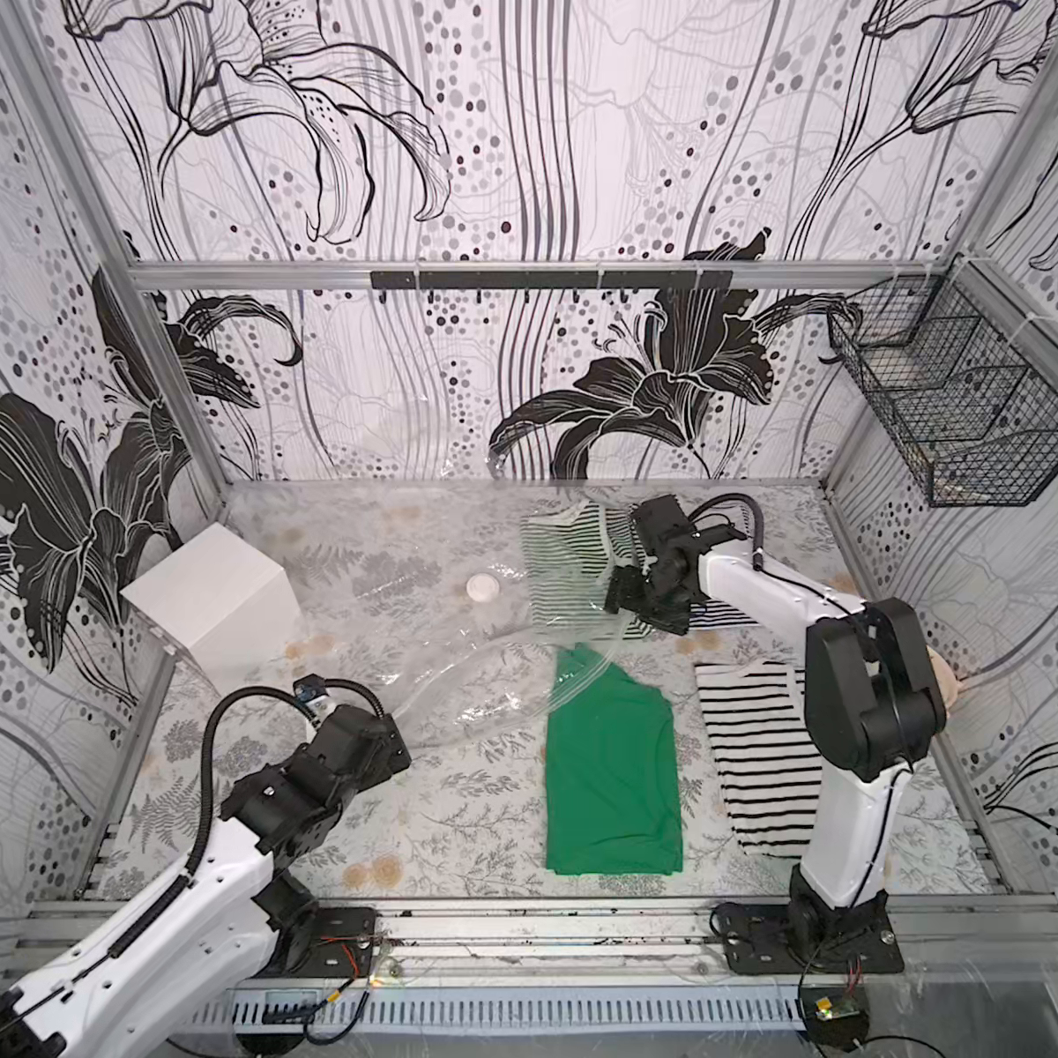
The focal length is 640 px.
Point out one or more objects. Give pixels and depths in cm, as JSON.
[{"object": "black wire basket", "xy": [972, 383], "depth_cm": 91.8}]
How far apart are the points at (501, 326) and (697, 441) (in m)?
0.439
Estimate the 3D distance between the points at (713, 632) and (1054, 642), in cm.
41.2
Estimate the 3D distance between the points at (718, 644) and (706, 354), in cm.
47.7
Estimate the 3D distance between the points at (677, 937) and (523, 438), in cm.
80.9
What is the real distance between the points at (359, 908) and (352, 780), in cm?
25.2
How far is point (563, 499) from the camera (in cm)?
121.7
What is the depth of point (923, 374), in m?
0.957
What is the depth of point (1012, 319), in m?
0.818
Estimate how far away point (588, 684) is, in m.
0.941
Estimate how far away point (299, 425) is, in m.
1.172
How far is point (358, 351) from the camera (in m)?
1.062
